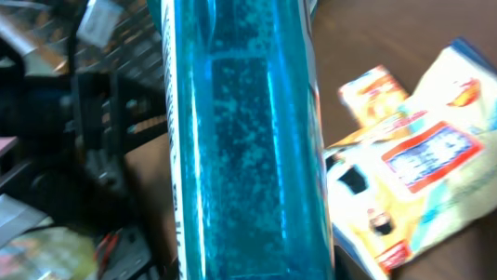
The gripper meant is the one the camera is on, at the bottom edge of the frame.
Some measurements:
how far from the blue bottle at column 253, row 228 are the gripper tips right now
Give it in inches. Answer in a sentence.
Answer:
From the fingertips, the distance to the blue bottle at column 253, row 228 comes to 1.6 inches.
